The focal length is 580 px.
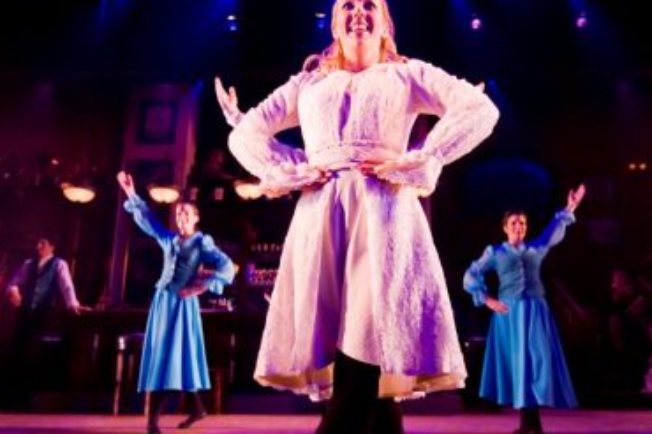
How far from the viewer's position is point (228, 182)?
38.0ft

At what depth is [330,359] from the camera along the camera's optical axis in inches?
57.8

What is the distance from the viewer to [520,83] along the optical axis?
1166 cm

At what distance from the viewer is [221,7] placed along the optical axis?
9.50 m

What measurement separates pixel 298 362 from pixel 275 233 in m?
10.1

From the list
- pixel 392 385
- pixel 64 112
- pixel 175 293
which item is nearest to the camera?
pixel 392 385

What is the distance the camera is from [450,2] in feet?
30.1

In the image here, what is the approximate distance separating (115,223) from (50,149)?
2.16 m

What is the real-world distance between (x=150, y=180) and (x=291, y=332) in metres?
10.4

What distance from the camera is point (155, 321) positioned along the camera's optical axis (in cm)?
499

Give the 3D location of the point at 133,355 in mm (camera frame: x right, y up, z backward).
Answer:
(-2385, -1731, -7221)

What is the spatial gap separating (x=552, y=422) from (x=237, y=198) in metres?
7.34

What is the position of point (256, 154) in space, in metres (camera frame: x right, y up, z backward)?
(-0.21, 0.19, -1.77)

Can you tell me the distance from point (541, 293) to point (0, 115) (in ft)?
36.1

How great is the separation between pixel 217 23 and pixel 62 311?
5282mm

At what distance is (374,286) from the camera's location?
1.43 meters

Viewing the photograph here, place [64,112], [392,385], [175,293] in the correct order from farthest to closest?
1. [64,112]
2. [175,293]
3. [392,385]

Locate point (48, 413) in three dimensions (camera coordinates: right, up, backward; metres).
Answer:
(-3.32, -2.37, -6.99)

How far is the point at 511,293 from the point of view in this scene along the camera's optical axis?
16.4 ft

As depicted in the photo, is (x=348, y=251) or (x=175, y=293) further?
(x=175, y=293)

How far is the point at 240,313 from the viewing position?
24.9ft

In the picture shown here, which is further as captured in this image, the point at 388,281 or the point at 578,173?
the point at 578,173

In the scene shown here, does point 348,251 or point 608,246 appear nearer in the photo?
point 348,251
